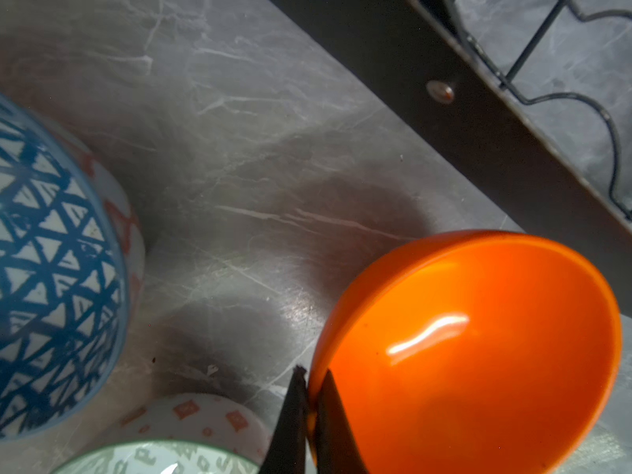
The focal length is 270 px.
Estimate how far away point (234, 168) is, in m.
0.131
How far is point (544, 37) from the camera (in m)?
0.126
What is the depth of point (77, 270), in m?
0.127
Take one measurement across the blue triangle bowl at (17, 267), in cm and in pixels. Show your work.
Actual span ≈ 9.6 cm
Opposite edges: (43, 124), (43, 429)
Apparent span = 429 − 124 = 305 px
